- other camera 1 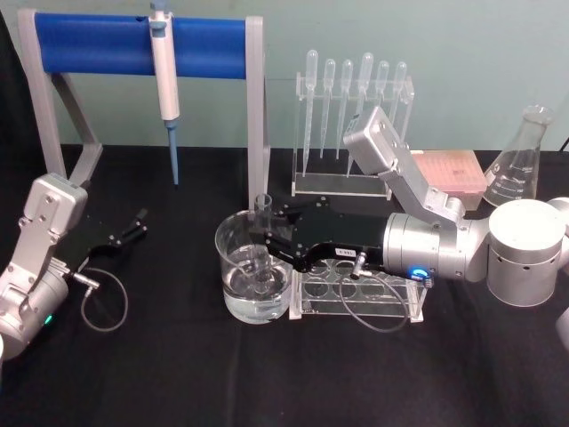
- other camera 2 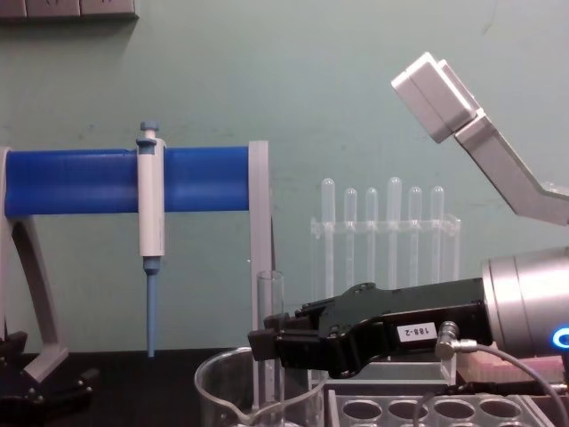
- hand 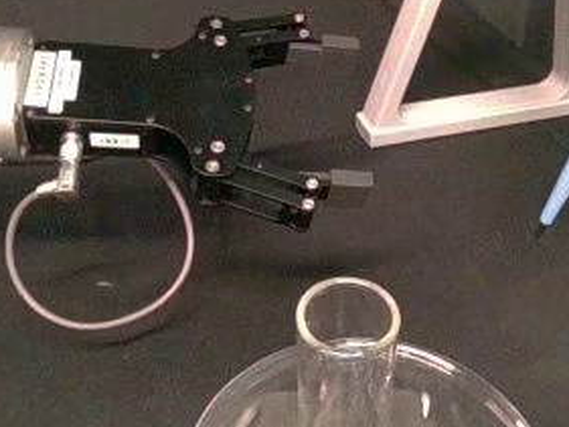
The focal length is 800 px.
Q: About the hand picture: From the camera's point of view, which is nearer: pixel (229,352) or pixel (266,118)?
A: pixel (229,352)
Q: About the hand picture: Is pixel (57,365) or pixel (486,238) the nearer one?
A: pixel (57,365)
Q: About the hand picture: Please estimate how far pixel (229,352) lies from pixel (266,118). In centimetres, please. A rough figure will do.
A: 20 cm
